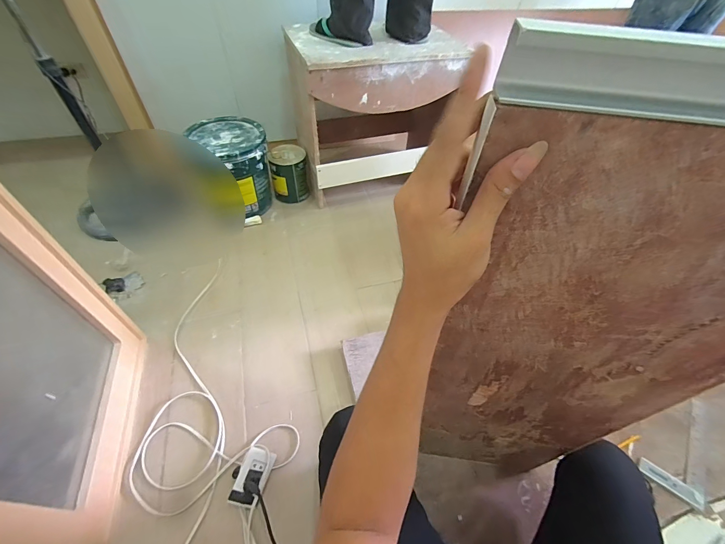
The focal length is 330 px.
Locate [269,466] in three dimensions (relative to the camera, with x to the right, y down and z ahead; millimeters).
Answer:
(-228, 476, 798)

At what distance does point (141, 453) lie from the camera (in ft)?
2.719

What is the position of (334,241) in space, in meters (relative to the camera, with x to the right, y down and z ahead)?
(-0.117, -0.125, 1.338)

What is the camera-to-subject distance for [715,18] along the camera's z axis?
52.41 inches

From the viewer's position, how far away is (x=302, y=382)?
974mm

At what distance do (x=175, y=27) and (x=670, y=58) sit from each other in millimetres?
1771

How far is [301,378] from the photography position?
98.2 cm

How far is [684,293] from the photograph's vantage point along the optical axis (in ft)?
0.955

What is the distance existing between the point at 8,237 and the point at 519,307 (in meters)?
0.878

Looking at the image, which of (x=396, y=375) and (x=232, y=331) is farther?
(x=232, y=331)

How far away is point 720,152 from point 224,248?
1.360 m

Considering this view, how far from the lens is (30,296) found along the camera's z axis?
66.1cm

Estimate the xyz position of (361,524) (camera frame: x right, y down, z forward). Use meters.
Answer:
(-0.001, 0.227, 0.292)

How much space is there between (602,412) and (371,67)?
44.77 inches

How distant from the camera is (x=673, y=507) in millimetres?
747

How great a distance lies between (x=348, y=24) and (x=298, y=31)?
0.235m

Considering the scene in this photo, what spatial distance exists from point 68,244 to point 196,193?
1.671 feet

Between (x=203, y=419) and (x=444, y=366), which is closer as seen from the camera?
(x=444, y=366)

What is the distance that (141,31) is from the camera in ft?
4.319

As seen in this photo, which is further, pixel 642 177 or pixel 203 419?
pixel 203 419

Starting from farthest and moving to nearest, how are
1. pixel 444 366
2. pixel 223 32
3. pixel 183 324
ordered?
pixel 223 32 > pixel 183 324 > pixel 444 366

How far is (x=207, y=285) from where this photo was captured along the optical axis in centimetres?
117.2

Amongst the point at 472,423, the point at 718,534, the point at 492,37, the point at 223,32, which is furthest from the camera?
the point at 492,37
